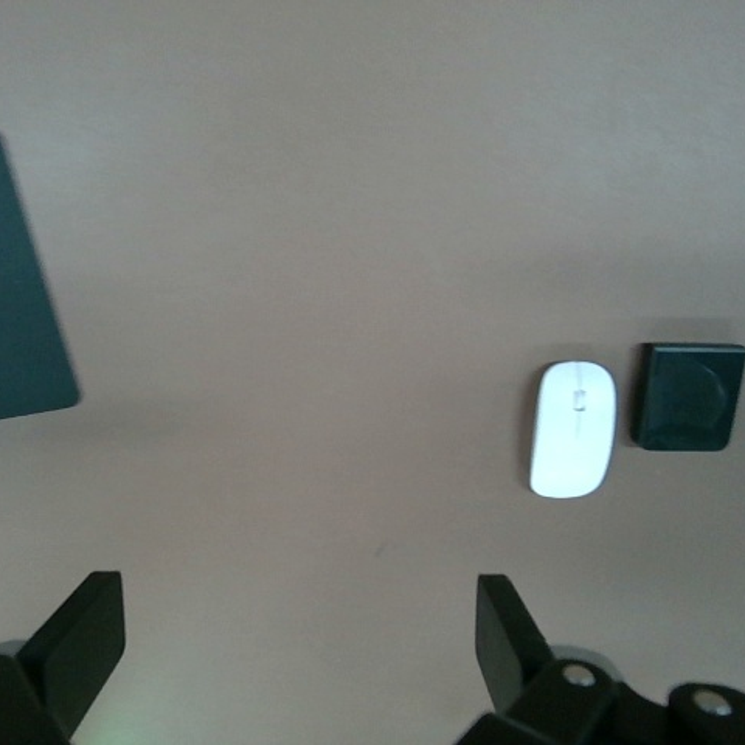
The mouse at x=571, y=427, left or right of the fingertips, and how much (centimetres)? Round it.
19 right
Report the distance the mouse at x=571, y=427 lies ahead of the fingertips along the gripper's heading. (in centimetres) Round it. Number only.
29
